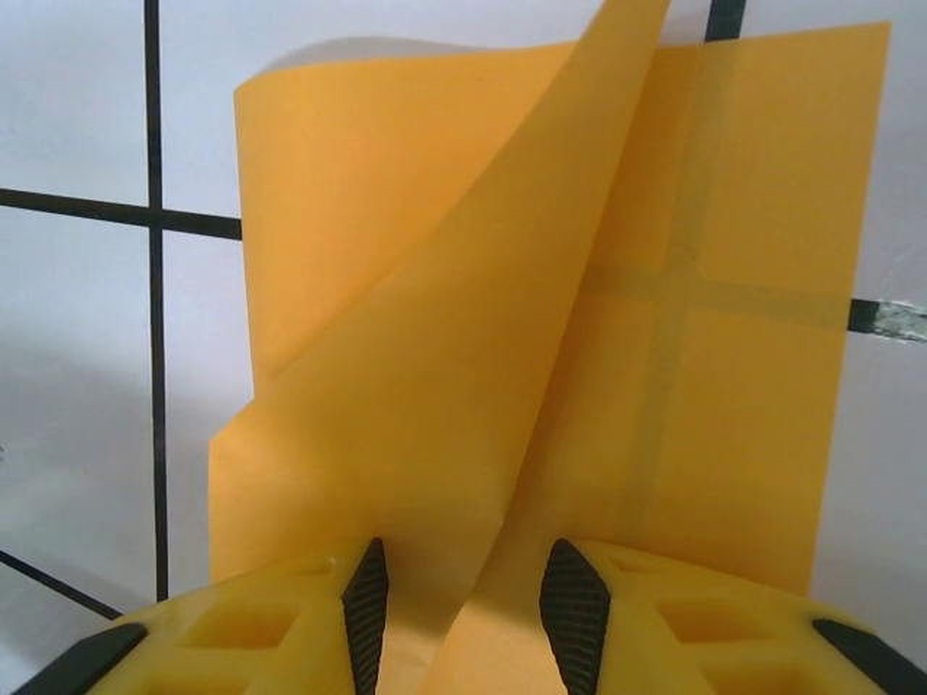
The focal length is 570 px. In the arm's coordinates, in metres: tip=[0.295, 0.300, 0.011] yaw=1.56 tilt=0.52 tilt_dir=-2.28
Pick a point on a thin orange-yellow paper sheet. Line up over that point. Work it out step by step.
Thin orange-yellow paper sheet: at (623, 196)
Where the gripper would land: (475, 564)
Error right in the picture ≈ 0.022 m
Error up in the picture ≈ 0.057 m
Picture right, in the arm's axes = (cos(yaw), sin(yaw)) = (cos(1.56), sin(1.56)) = (0.011, 1.000)
Picture up, in the arm's axes = (-sin(yaw), cos(yaw)) = (-1.000, 0.011)
Move = error right × picture right + error up × picture up = 0.022 × (0.011, 1.000) + 0.057 × (-1.000, 0.011) = (-0.057, 0.023) m
Goal = tip + move = (0.295, 0.300) + (-0.057, 0.023) = (0.238, 0.323) m
Distance to move = √((-0.057)² + 0.023²) = 0.061 m
Lined up to begin with (within 0.02 m)? 0.061 ≥ 0.02, so no
